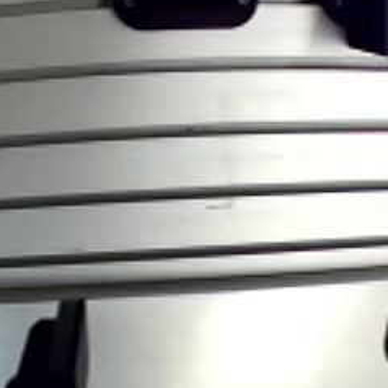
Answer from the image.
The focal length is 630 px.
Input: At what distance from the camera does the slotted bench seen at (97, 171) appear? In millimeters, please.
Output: Depth: 477 mm.
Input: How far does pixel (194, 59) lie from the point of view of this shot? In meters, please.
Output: Roughly 0.465 m.
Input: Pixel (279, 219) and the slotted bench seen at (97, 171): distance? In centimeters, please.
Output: Around 15.1 cm.
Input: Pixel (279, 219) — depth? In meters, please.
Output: It's roughly 0.507 m from the lens.
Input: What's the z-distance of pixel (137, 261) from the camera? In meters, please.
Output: I'd say 0.504 m.
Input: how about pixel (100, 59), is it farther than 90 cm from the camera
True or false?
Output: false
